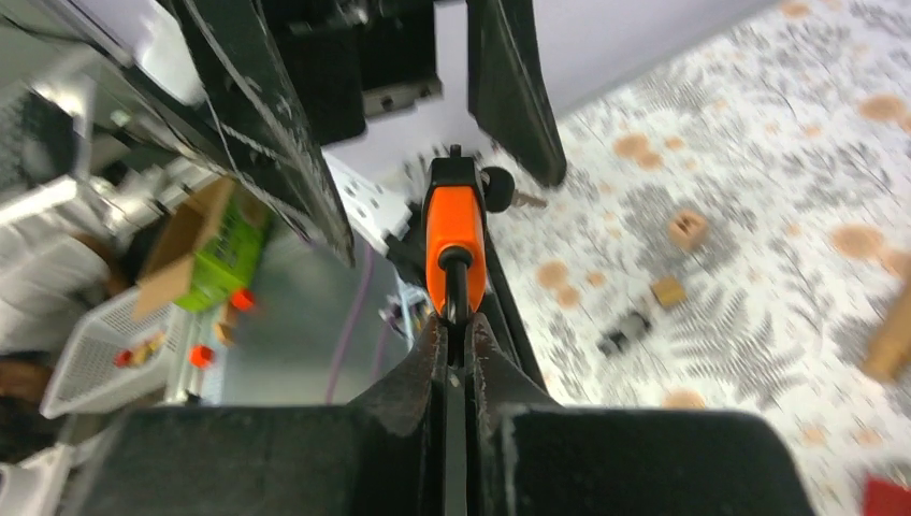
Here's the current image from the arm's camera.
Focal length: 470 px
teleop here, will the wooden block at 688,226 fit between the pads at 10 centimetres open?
yes
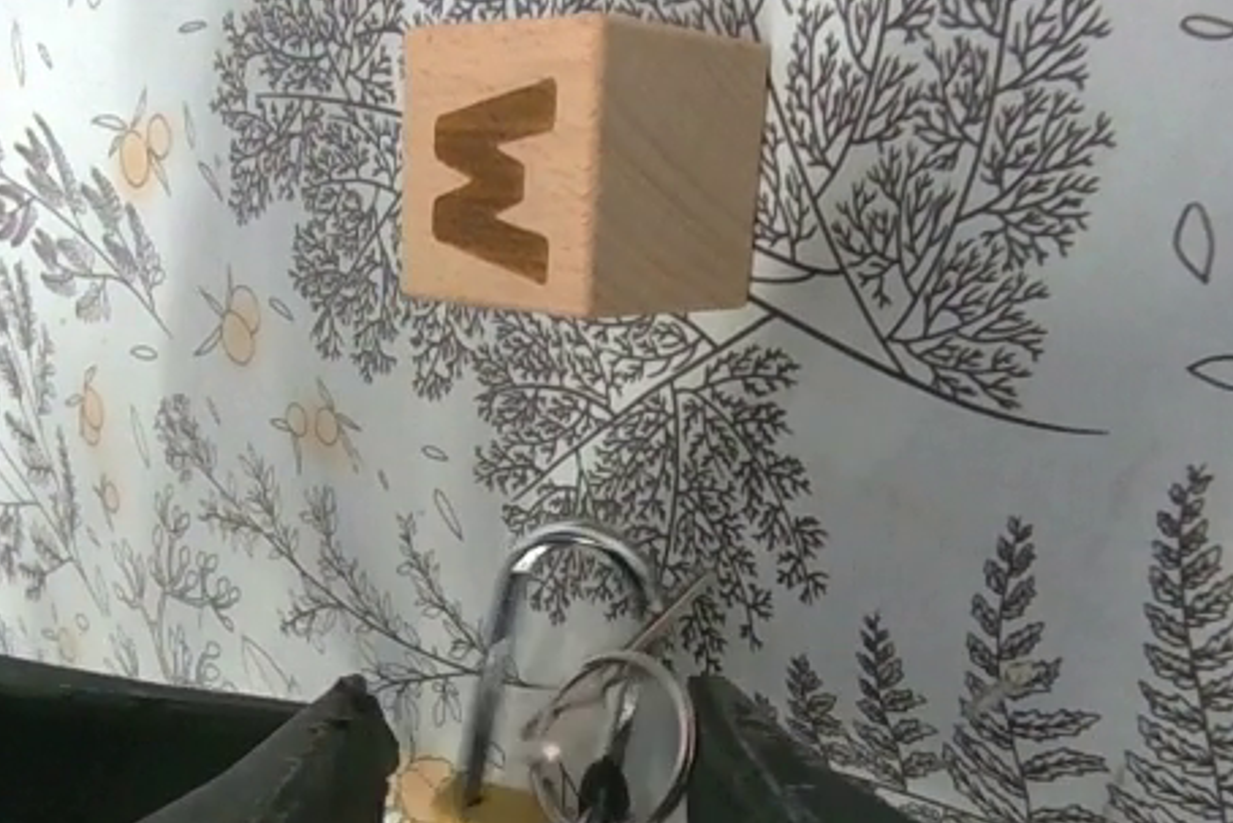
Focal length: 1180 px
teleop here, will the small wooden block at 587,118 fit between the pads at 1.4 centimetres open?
no
